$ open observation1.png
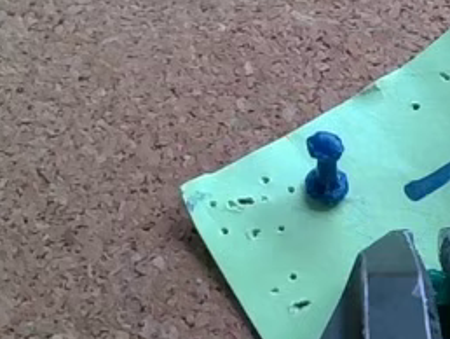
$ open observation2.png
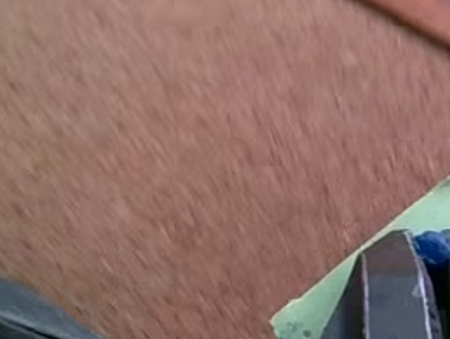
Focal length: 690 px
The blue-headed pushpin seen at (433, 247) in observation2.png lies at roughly 0.09m from the camera.
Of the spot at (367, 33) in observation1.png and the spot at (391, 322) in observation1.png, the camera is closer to the spot at (391, 322) in observation1.png.
